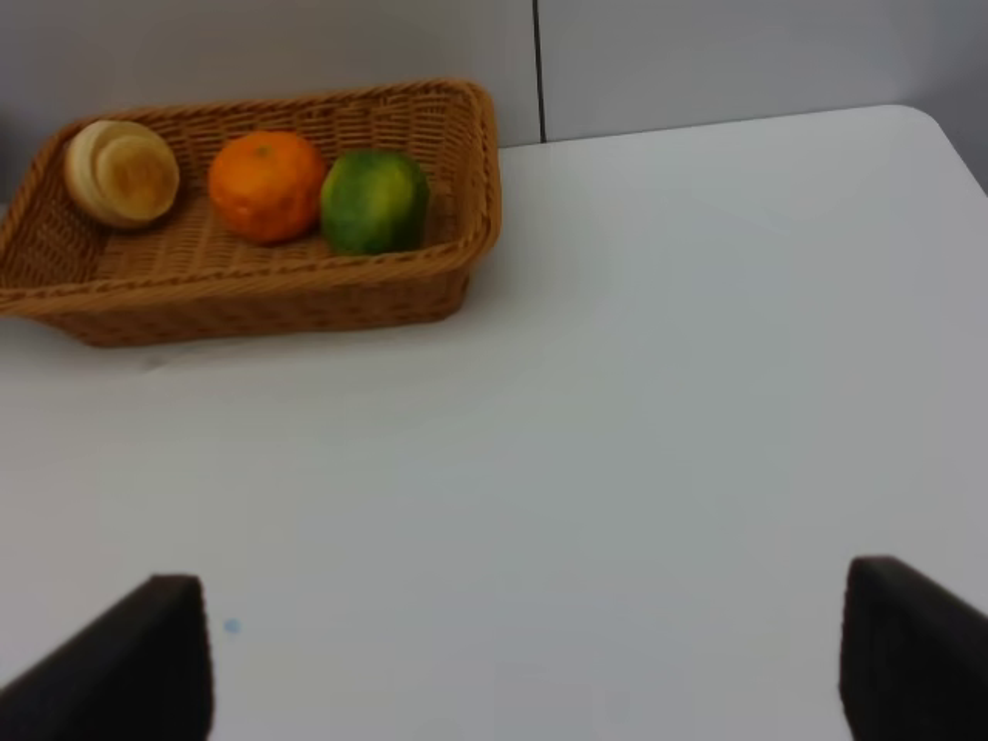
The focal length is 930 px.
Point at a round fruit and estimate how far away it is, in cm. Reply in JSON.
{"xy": [266, 176], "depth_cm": 57.0}
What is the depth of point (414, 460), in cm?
48.7
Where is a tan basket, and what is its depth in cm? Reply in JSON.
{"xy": [173, 281], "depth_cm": 50.5}
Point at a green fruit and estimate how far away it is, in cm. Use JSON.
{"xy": [375, 192], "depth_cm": 53.8}
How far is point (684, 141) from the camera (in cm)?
67.3
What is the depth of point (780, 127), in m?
0.673
